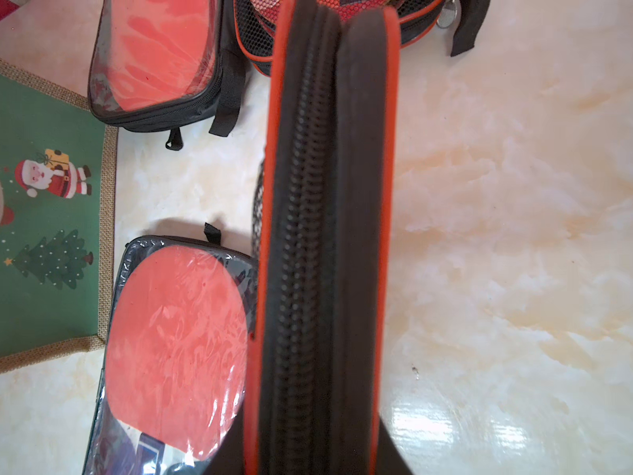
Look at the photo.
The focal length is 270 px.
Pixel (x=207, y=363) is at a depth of 213 millimeters.
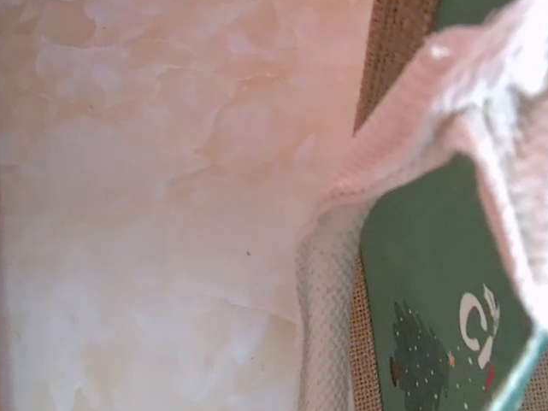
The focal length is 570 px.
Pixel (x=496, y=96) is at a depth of 60 millimeters.
